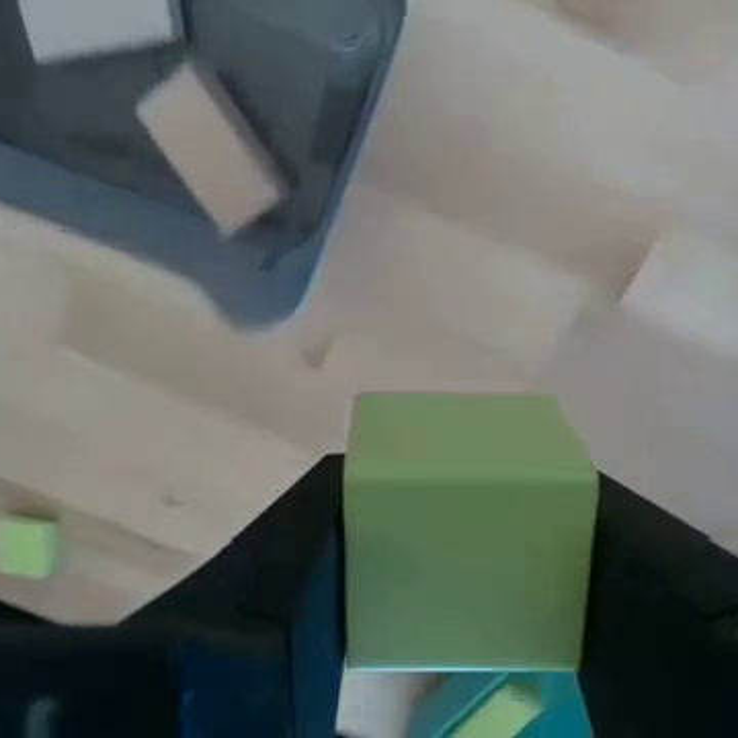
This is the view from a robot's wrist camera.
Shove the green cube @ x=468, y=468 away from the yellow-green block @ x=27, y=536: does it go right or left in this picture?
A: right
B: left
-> A
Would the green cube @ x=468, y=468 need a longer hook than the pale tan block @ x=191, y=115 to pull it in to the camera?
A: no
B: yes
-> A
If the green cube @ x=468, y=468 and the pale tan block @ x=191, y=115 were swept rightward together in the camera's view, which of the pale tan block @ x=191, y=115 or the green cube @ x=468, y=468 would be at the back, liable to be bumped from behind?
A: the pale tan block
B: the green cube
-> A
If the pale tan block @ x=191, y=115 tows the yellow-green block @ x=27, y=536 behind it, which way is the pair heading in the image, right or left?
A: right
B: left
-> A
